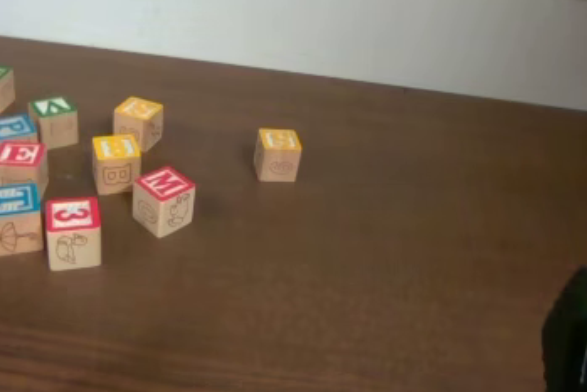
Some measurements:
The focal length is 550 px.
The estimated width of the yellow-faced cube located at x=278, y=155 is 1.4 in.
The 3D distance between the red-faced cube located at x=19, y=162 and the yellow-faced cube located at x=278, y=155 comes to 7.3 in.
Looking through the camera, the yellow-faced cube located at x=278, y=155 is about 16.6 in away.
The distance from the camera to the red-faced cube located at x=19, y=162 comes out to 14.4 in.
